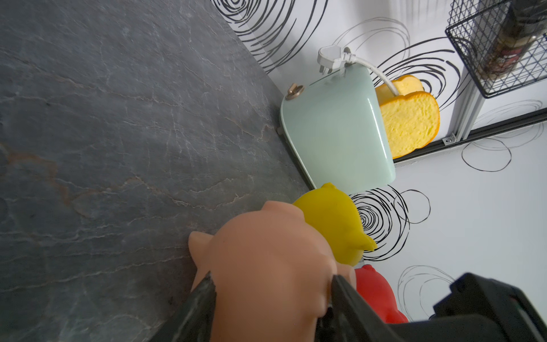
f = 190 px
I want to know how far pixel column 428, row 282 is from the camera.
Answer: about 64.7 cm
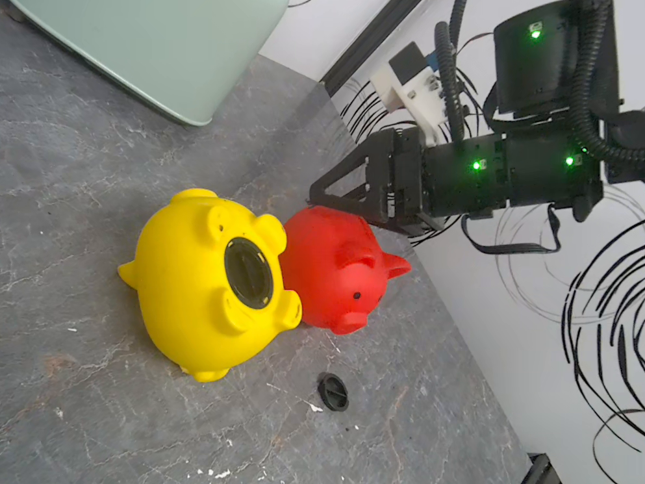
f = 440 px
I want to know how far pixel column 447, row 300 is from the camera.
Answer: about 81.5 cm
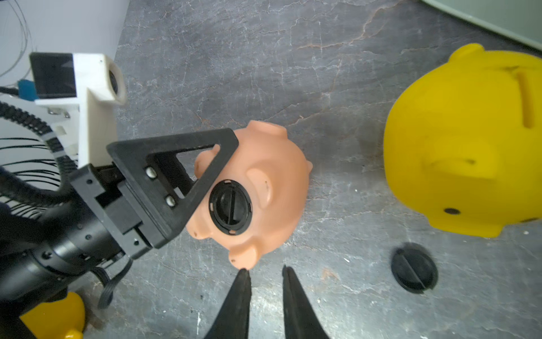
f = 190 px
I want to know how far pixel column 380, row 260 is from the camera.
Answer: about 19.7 cm
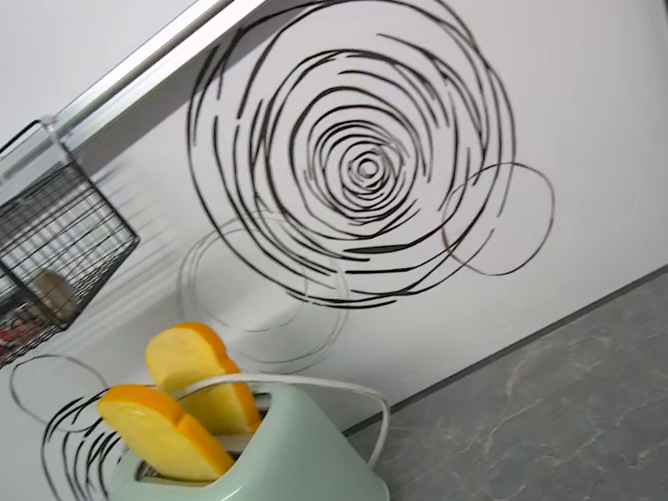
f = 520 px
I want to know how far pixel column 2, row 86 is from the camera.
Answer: about 52.7 cm
